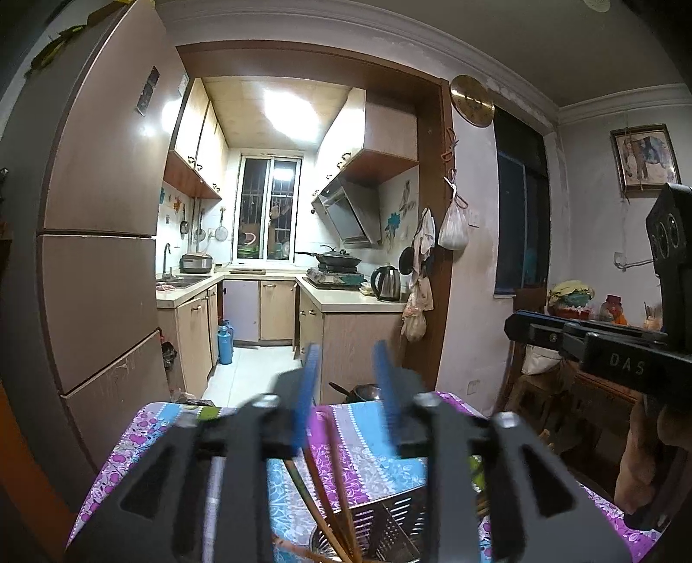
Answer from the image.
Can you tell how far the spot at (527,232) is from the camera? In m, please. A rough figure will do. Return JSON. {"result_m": 1.5}
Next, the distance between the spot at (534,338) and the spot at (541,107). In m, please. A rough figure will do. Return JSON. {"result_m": 2.4}
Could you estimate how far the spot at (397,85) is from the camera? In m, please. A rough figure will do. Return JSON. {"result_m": 1.2}
